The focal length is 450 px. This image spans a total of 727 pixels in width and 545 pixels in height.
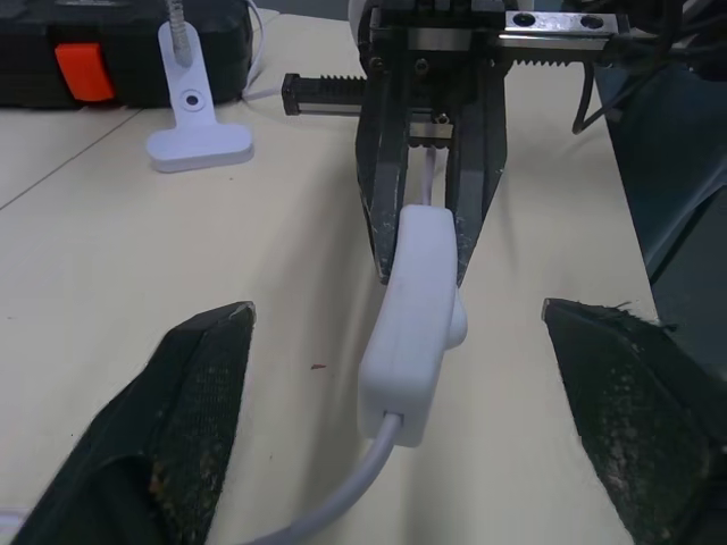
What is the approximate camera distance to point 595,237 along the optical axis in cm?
27.2

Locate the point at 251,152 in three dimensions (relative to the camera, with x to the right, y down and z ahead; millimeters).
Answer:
(-78, -86, 314)

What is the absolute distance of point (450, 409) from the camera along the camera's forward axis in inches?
7.45

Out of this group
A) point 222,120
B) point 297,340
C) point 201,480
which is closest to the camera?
point 201,480

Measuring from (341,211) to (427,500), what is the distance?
17.0cm

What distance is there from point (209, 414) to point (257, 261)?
0.177 m

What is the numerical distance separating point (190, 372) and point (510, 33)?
135 mm

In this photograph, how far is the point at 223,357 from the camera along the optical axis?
0.082 meters

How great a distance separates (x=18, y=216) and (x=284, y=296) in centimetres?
18.5

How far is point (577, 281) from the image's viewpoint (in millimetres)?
245

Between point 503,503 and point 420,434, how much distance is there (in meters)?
0.101

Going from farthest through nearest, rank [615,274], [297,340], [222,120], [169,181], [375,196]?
[222,120], [169,181], [615,274], [297,340], [375,196]

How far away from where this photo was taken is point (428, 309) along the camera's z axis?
0.292ft

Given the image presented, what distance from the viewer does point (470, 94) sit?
13.6 cm

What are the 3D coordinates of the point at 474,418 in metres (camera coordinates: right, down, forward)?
(0.046, 0.060, 0.187)

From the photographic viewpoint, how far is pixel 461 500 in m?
0.165

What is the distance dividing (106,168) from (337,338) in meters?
0.219

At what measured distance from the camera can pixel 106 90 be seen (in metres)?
0.341

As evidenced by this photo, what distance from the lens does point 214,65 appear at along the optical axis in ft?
1.115

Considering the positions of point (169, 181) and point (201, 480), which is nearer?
point (201, 480)

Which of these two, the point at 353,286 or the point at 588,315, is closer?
the point at 588,315

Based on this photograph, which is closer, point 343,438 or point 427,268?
point 427,268

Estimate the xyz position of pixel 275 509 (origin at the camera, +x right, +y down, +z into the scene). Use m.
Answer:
(-0.032, 0.085, 0.161)
